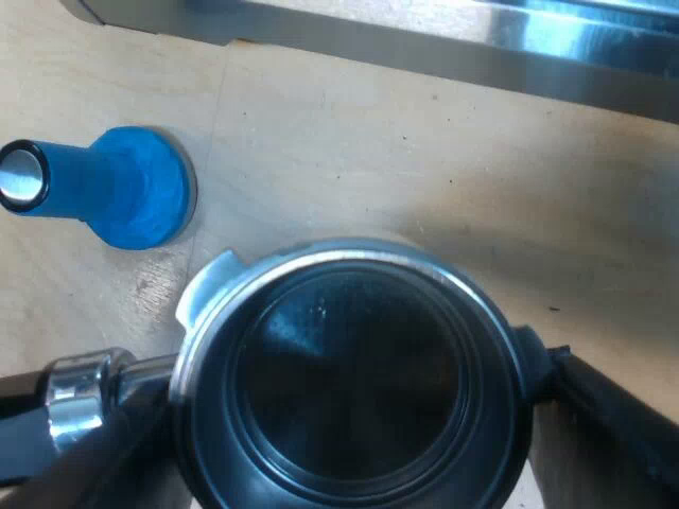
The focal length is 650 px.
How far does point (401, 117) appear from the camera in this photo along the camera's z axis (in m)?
0.24

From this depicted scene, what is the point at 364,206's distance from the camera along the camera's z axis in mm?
249

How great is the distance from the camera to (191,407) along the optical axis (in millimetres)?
100

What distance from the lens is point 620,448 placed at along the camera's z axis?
0.08 m

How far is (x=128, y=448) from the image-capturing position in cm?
8.4

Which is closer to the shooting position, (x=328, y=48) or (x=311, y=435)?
(x=311, y=435)

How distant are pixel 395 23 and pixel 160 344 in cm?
16.7

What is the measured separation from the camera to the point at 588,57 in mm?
172

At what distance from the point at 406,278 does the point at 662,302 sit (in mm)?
140

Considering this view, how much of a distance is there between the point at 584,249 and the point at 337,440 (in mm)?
139

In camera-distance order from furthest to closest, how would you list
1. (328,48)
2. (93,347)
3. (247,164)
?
(93,347) > (247,164) > (328,48)

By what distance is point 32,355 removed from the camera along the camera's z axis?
299 millimetres

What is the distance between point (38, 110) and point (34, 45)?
1.15 inches

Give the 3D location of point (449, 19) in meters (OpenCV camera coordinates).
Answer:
(0.028, -0.069, 0.181)

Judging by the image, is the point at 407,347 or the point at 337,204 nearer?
the point at 407,347

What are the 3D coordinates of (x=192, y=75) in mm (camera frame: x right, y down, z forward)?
(-64, -78, 267)

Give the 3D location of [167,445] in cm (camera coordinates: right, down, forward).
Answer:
(-2.7, 2.7, 9.8)

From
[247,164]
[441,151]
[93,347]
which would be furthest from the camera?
[93,347]

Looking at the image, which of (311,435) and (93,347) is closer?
(311,435)

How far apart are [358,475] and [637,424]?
0.06 meters

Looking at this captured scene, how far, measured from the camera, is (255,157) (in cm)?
26.1

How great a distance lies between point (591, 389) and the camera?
9.4 centimetres

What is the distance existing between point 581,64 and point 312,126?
0.11 meters
